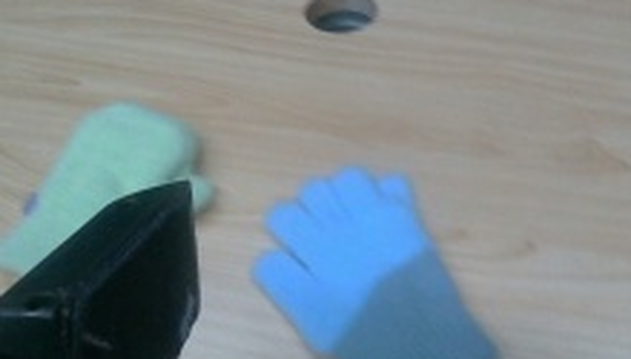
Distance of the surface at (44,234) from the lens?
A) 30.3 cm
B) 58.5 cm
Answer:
A
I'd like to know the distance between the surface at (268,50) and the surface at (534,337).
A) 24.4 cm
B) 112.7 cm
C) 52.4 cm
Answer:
A
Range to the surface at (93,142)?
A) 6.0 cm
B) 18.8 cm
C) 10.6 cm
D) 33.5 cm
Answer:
D
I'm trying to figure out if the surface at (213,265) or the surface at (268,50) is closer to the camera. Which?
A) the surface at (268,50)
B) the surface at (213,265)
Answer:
B
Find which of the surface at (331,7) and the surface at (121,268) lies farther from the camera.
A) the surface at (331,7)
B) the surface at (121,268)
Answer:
A
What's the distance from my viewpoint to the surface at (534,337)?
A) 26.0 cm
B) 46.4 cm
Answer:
A
